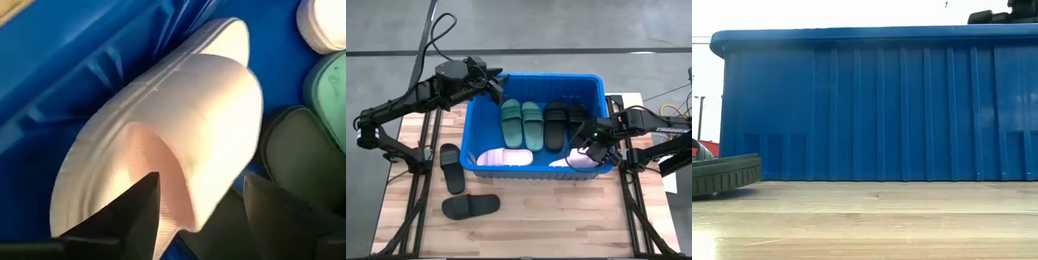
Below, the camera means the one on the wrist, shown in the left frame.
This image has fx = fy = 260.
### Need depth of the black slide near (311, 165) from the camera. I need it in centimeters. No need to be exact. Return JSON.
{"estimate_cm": 29}

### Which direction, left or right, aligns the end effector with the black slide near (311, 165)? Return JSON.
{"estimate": "right"}

